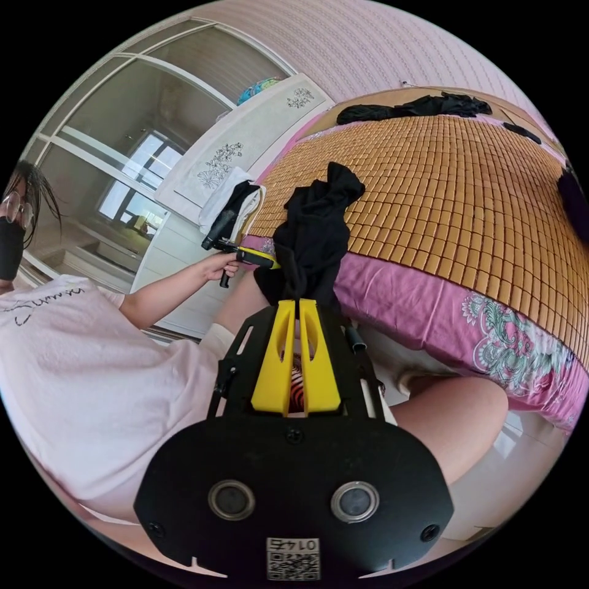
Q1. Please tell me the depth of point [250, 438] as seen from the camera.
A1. approximately 4.2 centimeters

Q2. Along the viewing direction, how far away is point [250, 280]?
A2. approximately 46.6 centimeters

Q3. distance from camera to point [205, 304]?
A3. approximately 138.2 centimeters

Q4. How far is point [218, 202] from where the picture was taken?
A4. approximately 63.7 centimeters

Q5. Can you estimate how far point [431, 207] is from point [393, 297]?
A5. approximately 23.3 centimeters

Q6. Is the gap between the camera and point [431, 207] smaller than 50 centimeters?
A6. yes

